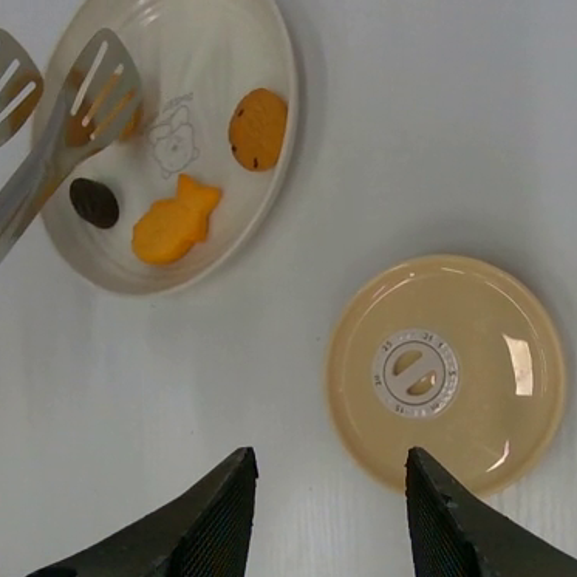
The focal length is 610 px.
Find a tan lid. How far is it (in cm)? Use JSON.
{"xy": [446, 365], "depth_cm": 28.2}
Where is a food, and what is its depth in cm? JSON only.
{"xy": [257, 129], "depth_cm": 32.7}
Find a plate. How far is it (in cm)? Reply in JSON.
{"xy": [203, 51], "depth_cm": 35.2}
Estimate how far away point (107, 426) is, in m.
0.39
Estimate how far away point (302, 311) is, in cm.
32.8
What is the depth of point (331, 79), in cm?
32.0
